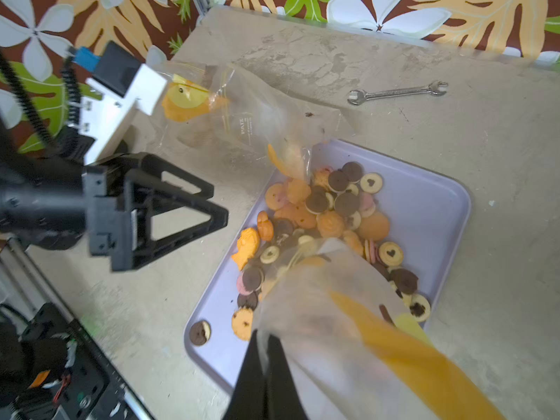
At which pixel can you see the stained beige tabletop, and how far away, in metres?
(510, 182), 0.341 metres

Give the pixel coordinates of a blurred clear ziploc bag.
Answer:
(328, 316)

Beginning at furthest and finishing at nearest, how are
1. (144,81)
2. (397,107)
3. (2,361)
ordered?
1. (397,107)
2. (2,361)
3. (144,81)

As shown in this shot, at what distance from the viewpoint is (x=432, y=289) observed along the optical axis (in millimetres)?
312

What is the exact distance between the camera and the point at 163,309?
0.37 metres

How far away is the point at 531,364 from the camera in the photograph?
27.7cm

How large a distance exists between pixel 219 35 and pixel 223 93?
32.9 cm

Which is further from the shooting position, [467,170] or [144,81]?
[467,170]

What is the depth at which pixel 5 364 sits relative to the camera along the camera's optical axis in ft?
0.88

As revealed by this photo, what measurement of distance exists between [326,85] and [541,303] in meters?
0.41

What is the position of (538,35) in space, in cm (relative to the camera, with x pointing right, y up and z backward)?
(39.3, 24.9, -39.2)

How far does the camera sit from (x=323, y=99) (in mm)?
443

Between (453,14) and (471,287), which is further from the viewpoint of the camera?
(453,14)

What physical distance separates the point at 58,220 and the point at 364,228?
33.6 cm

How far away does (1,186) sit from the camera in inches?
6.00

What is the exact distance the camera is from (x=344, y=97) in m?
0.43

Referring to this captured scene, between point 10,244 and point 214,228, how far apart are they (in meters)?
0.61

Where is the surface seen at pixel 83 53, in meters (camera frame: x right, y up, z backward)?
(-0.146, 0.109, -0.164)

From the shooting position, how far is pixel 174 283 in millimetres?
379
